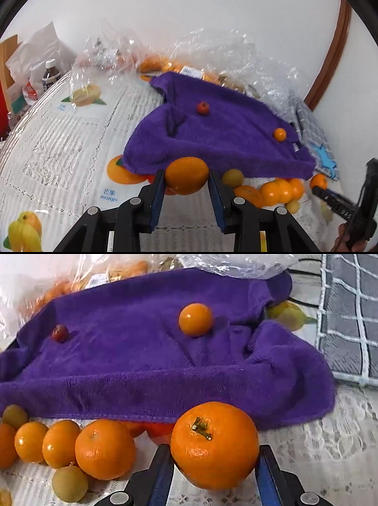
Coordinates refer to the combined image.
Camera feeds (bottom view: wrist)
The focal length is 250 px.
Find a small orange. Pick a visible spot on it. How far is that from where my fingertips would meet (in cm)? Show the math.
Where the fingertips would meet: at (216, 456), depth ≈ 12.9 cm
Small orange: at (196, 319), depth ≈ 21.8 cm
Ahead = object depth − fingertip depth = 21.8 − 12.9 = 8.9 cm
Right of the fingertips ≈ -1.8 cm
Down from the fingertips ≈ -9.8 cm
Total distance = √(ahead² + right² + down²) = √(8.9² + (-1.8)² + (-9.8)²) = 13.4 cm
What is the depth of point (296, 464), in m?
0.136
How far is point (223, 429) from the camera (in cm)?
10.5
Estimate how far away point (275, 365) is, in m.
0.143
